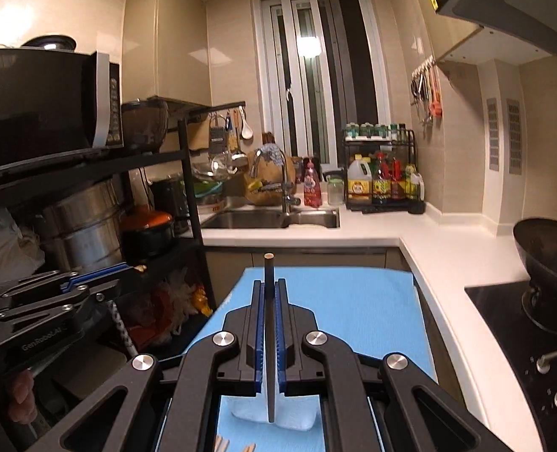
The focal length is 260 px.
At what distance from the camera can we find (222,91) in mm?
1428

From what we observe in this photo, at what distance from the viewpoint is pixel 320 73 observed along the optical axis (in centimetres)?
137.5

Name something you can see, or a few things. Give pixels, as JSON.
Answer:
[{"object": "chopstick", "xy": [270, 350]}]

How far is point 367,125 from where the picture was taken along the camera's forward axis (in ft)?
3.985

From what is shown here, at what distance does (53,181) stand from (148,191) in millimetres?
722

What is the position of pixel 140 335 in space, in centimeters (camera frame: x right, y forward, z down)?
(-46.8, 74.1, 37.7)

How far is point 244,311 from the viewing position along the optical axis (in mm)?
98

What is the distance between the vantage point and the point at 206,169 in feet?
4.528

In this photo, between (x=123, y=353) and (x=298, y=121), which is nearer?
(x=123, y=353)

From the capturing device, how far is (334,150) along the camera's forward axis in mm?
1497

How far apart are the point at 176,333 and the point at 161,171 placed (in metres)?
0.836

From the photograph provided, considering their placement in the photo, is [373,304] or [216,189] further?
[216,189]

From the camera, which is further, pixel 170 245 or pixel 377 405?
pixel 170 245

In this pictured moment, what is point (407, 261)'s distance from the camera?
78.3 centimetres

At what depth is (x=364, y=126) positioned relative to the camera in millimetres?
1219

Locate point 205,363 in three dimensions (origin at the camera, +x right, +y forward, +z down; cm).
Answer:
(-2.1, 6.6, 4.0)

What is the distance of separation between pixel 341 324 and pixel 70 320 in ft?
1.829

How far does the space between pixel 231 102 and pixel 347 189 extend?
86.5cm
